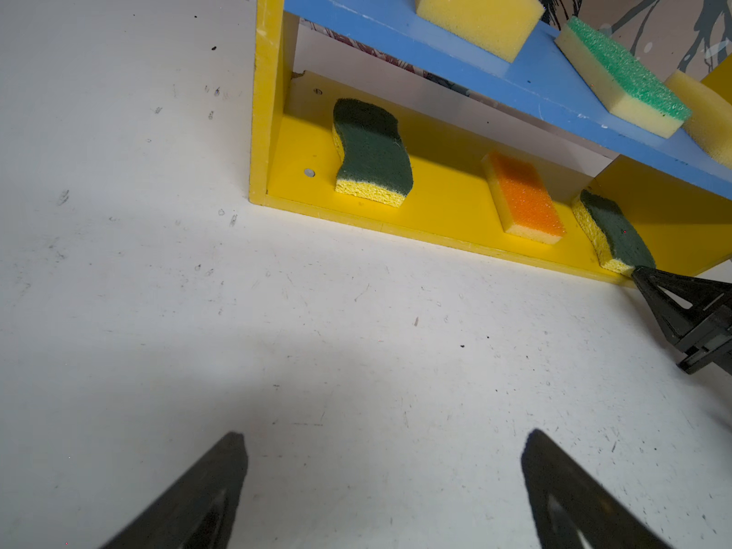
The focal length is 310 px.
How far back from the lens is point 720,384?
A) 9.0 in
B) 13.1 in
B
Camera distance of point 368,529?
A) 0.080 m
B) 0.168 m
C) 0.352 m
B
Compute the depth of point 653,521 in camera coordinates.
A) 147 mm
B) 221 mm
B
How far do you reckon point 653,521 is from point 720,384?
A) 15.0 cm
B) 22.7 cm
B
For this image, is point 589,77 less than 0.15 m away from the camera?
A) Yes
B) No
B
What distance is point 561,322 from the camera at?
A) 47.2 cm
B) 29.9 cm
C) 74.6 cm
B
